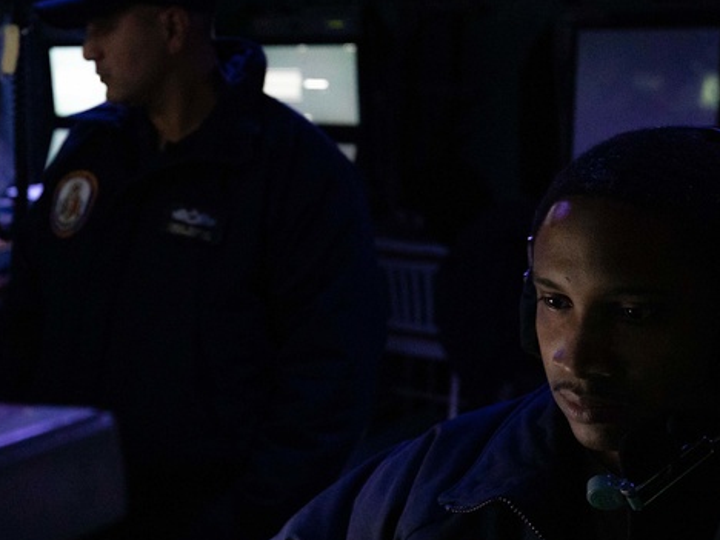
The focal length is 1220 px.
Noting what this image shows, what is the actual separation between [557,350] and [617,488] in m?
0.20

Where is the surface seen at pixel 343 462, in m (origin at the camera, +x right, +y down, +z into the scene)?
(-0.03, 0.35, 2.27)

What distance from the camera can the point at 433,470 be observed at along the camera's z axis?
50.8 inches

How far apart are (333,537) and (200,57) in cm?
126

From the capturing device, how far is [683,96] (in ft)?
18.0

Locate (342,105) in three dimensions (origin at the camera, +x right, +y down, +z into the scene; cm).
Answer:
(-9, -82, 614)

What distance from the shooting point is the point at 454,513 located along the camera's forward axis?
1238 millimetres

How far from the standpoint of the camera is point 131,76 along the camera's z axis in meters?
2.28

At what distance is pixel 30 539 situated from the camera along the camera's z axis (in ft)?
1.45

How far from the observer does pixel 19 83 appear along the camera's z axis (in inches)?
111

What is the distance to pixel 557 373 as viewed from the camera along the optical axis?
1213mm

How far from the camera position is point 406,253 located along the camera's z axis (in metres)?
5.22

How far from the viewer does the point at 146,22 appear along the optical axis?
2.27 meters

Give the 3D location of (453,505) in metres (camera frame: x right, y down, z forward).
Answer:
(0.09, 0.23, 1.22)
